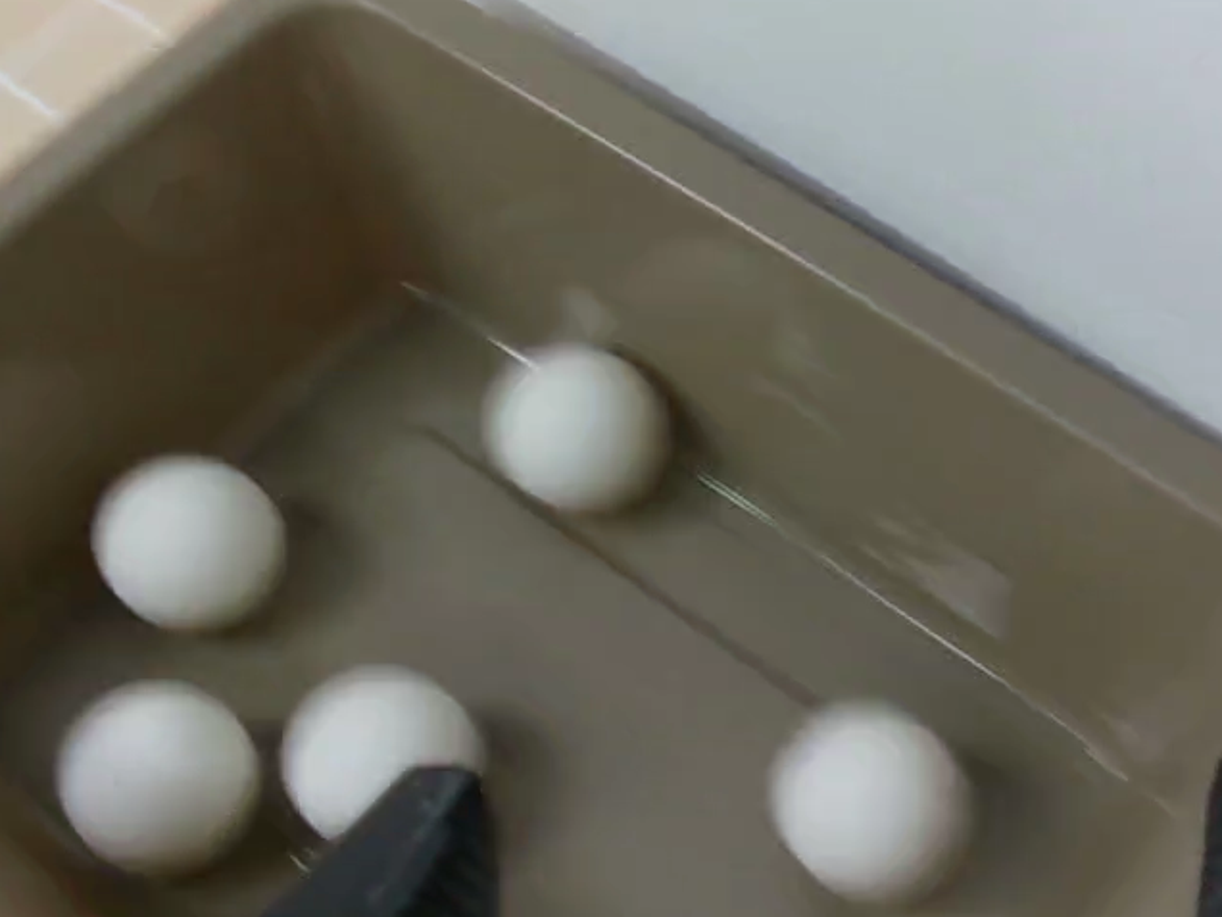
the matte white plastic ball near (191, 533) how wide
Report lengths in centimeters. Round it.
~4 cm
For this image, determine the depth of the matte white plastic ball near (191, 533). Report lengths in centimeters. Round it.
~41 cm
